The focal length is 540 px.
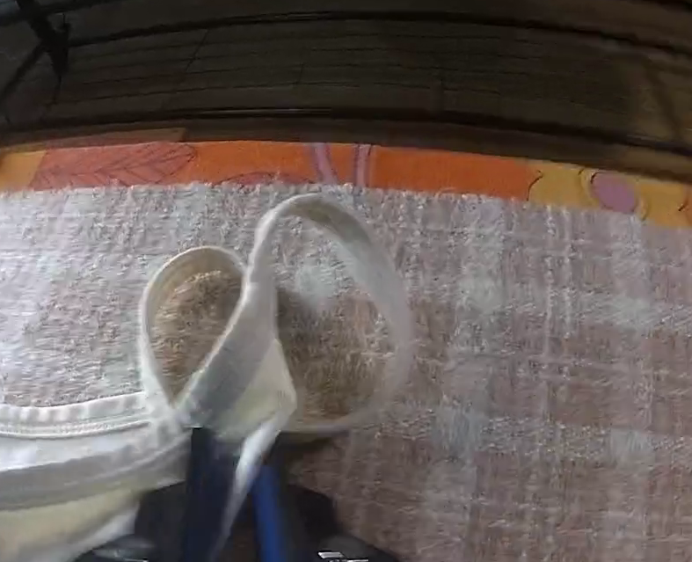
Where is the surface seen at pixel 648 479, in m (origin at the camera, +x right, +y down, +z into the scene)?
(0.076, 0.046, 0.111)

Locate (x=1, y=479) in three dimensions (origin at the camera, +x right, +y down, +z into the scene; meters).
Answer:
(-0.086, 0.051, 0.111)

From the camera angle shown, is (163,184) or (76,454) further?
(163,184)

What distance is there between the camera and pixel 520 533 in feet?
0.36

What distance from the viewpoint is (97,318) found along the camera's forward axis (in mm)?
152

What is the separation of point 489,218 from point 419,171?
29 millimetres

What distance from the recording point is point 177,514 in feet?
0.28

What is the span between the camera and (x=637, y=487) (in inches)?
4.36

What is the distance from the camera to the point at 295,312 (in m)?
0.15

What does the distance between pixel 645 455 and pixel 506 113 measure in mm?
595

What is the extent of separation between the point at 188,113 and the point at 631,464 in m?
0.69

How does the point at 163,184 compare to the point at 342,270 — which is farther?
the point at 163,184

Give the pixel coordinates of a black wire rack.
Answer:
(307, 25)

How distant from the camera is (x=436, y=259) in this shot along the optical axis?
151 millimetres

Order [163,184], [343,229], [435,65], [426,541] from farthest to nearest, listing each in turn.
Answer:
[435,65] > [163,184] > [343,229] > [426,541]

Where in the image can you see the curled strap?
(280, 290)

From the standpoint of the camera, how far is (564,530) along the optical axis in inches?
4.24

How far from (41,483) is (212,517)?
0.06 m

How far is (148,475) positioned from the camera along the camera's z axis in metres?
0.12
